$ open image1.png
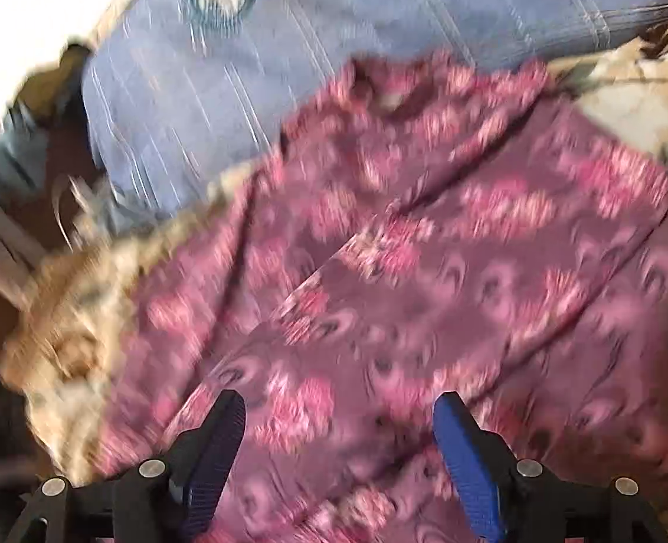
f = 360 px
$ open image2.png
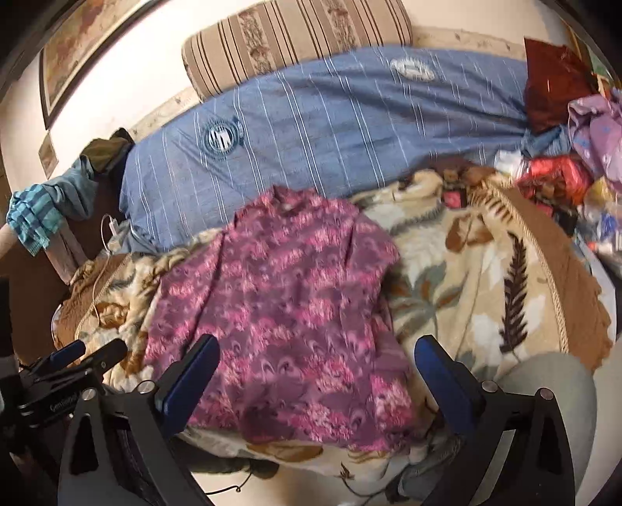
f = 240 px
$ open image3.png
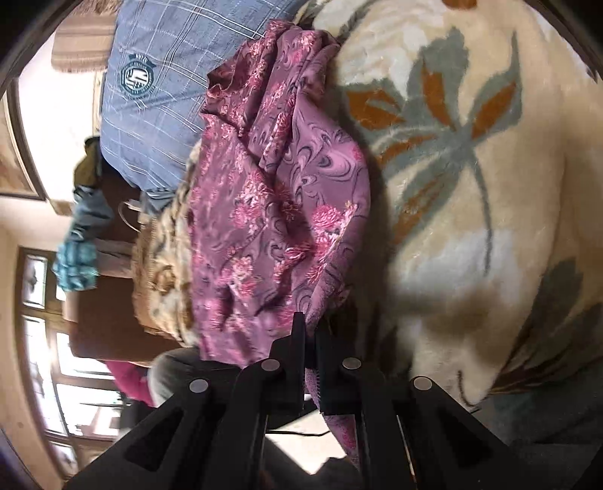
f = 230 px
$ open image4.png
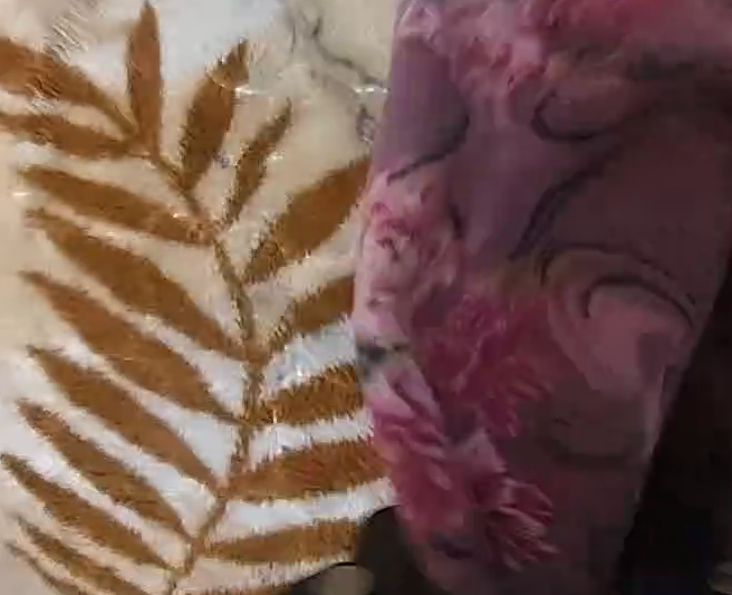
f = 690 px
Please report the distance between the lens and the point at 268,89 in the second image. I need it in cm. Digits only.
50.0

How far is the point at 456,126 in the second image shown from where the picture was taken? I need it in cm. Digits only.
46.1

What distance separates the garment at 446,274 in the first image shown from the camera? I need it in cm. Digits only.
18.4

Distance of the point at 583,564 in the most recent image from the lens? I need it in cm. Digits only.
7.9

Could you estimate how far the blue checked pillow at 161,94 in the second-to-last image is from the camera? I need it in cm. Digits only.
37.7

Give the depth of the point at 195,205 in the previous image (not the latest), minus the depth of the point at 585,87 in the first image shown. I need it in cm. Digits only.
17.1

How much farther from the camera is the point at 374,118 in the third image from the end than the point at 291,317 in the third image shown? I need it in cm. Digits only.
30.6

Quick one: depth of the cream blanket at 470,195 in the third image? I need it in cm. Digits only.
8.8

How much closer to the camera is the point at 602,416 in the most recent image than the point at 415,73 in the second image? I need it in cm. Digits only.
36.3

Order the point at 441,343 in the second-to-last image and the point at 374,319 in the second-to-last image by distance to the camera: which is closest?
point at 441,343 in the second-to-last image

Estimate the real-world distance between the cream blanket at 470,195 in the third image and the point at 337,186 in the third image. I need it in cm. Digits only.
8.1

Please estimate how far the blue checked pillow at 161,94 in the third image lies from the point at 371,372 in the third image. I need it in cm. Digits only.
64.8

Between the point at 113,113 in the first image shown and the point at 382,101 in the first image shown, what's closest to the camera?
point at 382,101 in the first image shown

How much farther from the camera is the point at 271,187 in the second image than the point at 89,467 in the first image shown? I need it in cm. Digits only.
30.3

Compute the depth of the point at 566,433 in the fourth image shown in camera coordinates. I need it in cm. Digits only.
7.6

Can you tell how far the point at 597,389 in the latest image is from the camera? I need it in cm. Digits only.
7.4

